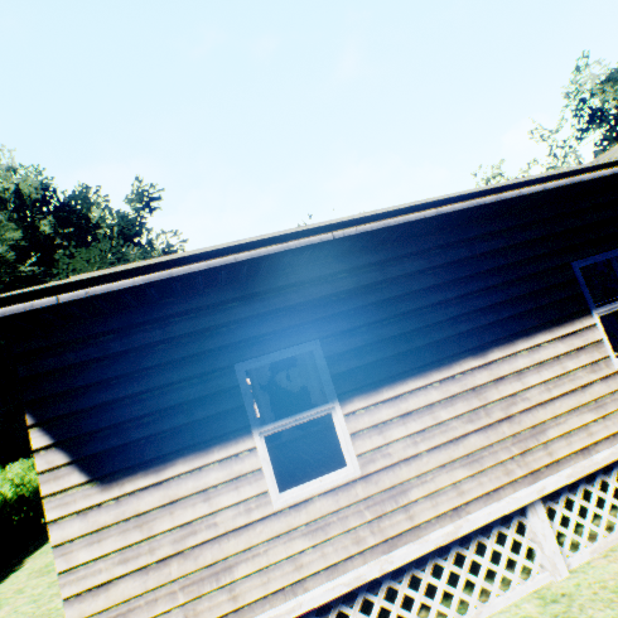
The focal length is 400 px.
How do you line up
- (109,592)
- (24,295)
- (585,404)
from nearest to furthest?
1. (24,295)
2. (109,592)
3. (585,404)

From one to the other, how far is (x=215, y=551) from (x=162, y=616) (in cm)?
71

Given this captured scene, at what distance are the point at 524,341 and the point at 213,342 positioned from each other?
407 centimetres

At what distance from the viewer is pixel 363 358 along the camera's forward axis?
16.2ft

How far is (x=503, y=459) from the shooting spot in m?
5.06

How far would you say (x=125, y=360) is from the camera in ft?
14.2

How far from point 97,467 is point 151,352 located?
1.23 metres

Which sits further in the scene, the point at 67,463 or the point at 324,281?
the point at 324,281

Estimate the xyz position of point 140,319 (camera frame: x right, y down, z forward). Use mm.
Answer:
(-1863, 115, 4454)

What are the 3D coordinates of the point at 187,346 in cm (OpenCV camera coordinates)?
(-136, 41, 450)

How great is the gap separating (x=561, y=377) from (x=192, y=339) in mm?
4836

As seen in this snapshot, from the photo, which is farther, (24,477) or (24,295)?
(24,477)

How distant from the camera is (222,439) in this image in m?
4.40

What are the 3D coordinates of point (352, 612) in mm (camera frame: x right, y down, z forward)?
(465, 3251, 4431)

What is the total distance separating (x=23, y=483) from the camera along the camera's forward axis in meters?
16.6

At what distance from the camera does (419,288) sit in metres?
5.28

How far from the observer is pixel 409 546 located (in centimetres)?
455

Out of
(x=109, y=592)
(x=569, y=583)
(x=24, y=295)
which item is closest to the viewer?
(x=24, y=295)

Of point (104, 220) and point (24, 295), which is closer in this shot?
point (24, 295)

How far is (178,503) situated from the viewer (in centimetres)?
419

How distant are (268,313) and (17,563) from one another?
15.0 m

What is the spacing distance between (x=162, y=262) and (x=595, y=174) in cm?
491

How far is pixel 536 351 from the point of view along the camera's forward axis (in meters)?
5.47
